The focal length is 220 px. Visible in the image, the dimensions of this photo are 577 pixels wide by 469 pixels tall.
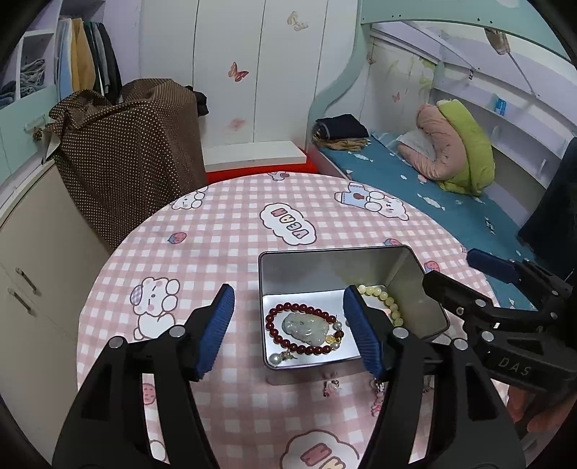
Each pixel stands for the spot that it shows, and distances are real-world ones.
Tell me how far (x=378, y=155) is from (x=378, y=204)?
3.693ft

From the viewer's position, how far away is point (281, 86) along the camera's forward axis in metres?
1.189

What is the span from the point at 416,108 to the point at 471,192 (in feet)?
2.993

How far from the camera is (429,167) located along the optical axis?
3.692 feet

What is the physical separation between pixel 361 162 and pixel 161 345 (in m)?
1.295

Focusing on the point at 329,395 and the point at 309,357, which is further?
the point at 309,357

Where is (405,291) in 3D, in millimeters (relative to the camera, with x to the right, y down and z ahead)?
(117, 60, 196)

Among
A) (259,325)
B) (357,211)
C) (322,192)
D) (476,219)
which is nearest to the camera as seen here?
(259,325)

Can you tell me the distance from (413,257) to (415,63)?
6.358 feet

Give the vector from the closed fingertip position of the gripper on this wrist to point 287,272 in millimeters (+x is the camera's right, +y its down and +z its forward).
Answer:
(-1, 1, 66)

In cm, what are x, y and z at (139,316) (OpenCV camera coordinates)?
(-15.7, 8.8, 18.1)

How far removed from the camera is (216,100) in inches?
44.86

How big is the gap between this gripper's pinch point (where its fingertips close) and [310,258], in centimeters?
6.0

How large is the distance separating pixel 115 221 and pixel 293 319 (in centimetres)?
85.0

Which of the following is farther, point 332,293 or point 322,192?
point 322,192

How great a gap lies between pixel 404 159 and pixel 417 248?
1.321 meters

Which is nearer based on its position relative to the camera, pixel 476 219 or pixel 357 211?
pixel 357 211

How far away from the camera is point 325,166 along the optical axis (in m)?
1.272

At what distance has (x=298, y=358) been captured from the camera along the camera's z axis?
17.1cm

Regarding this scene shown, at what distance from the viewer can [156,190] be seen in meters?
0.629

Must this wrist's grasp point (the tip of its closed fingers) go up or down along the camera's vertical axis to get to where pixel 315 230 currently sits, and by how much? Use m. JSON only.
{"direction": "up", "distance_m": 0.037}

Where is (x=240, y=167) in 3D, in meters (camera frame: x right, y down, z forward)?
(-0.272, -0.368, 1.192)

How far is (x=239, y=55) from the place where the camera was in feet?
3.209

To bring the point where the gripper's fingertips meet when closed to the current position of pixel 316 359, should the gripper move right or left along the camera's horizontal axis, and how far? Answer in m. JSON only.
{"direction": "right", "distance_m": 0.025}

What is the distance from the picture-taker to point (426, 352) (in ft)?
0.198

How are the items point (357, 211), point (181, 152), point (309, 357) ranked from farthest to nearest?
1. point (181, 152)
2. point (357, 211)
3. point (309, 357)

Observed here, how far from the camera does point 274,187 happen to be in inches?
14.83
